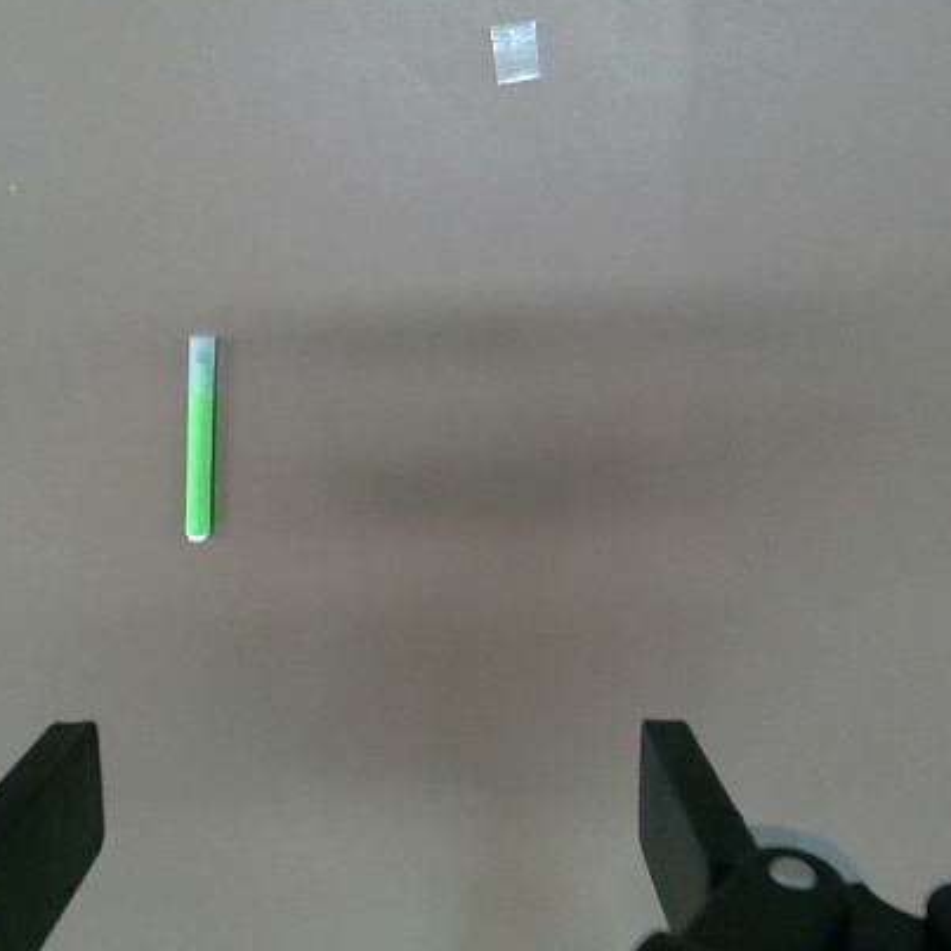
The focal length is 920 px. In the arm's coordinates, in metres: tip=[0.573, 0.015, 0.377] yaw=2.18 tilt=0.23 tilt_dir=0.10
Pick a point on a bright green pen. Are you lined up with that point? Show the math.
Bright green pen: at (199, 348)
Where the gripper would land: (487, 311)
Offset right in the image ≈ -0.173 m
Offset up in the image ≈ -0.022 m
Image right, in the arm's axes = (cos(yaw), sin(yaw)) = (cos(2.18), sin(2.18)) = (-0.572, 0.820)
Image up, in the arm's axes = (-sin(yaw), cos(yaw)) = (-0.820, -0.572)
Move = offset right × image right + offset up × image up = -0.173 × (-0.572, 0.820) + (-0.022) × (-0.820, -0.572) = (0.117, -0.129) m
Target = tip + move = (0.573, 0.015) + (0.117, -0.129) = (0.690, -0.114) m
Distance to move = √(0.117² + (-0.129)²) = 0.174 m
Lined up (within 0.02 m)? 0.174 ≥ 0.02, so no
